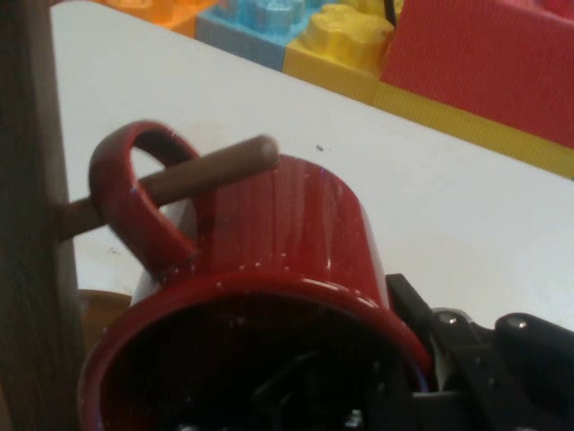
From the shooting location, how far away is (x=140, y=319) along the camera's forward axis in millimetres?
122

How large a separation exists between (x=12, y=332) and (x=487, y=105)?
0.68m

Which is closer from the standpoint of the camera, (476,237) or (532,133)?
(476,237)

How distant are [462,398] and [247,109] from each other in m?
0.40

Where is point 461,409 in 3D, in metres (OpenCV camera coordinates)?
(0.034, 0.038, 0.106)

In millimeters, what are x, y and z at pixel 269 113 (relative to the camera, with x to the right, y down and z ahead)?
(-16, -89, 477)

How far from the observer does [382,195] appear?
16.58 inches

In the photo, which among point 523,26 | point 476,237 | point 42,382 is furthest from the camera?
point 523,26

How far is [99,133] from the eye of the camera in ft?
1.35

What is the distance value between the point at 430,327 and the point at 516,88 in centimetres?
65.0

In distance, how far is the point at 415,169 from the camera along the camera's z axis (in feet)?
1.49

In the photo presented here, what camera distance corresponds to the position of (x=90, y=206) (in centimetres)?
14.7

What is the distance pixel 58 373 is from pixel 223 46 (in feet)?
2.34

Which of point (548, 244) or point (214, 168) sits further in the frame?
point (548, 244)

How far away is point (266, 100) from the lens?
49.4 centimetres

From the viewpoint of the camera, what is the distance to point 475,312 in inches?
13.72

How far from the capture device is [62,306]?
164 mm
